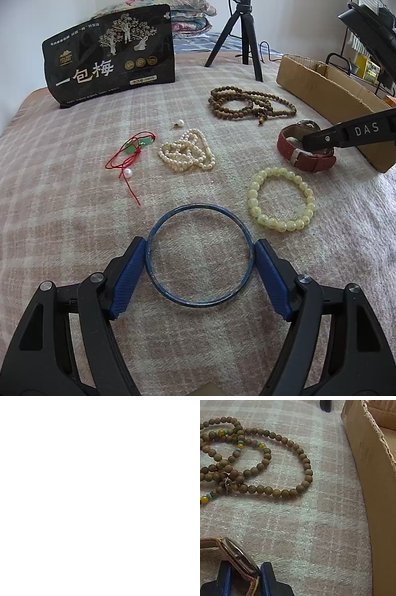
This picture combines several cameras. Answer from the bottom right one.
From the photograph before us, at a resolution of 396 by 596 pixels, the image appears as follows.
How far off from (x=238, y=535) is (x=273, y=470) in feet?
0.210

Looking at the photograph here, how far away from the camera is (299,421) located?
20.4cm

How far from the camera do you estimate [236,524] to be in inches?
5.28

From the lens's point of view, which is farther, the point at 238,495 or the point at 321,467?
the point at 321,467

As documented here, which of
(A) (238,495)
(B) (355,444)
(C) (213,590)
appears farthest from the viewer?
(B) (355,444)

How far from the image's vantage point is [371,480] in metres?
0.140

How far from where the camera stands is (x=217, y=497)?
143mm

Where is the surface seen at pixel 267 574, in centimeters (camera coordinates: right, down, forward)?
(-1.5, 4.1, 10.0)

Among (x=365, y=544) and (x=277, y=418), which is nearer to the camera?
(x=365, y=544)

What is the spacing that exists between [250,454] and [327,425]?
9.5 cm

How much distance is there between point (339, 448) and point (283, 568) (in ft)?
0.418

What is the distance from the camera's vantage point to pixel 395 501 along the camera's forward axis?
3.98 inches

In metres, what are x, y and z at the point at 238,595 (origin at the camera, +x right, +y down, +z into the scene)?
(-0.036, 0.063, 0.111)

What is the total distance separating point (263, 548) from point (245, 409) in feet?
0.527

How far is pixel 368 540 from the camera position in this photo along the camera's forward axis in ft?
0.477

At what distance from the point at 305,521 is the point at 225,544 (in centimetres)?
6.1

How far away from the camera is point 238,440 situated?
17.1 centimetres

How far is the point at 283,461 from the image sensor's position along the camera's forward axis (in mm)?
171

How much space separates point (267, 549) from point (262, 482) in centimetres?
5.6

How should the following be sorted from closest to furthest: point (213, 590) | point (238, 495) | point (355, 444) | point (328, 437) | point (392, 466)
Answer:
point (213, 590) < point (392, 466) < point (238, 495) < point (355, 444) < point (328, 437)

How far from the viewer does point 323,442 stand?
19.2 cm

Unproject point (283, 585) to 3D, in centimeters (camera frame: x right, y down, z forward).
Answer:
(-0.6, 4.4, 9.3)

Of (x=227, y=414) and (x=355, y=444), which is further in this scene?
(x=227, y=414)
